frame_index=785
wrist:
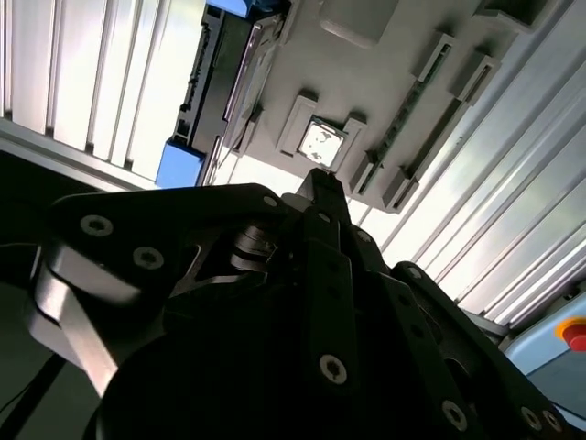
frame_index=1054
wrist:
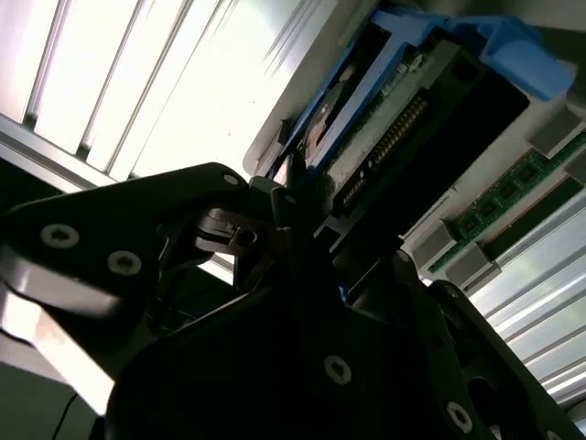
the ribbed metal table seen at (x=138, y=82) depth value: 24 centimetres.
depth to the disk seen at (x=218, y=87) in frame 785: 17 centimetres.
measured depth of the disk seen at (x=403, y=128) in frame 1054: 9 centimetres.
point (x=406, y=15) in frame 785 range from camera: 27 centimetres.
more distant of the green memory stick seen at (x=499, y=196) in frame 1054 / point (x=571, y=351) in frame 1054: Point (x=571, y=351) in frame 1054.
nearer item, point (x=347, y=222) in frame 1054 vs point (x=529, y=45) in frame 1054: Point (x=529, y=45) in frame 1054.
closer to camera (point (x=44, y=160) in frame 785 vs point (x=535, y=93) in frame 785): Point (x=535, y=93) in frame 785.
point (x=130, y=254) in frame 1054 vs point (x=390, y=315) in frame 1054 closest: Point (x=130, y=254) in frame 1054.
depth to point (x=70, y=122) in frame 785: 35 centimetres.
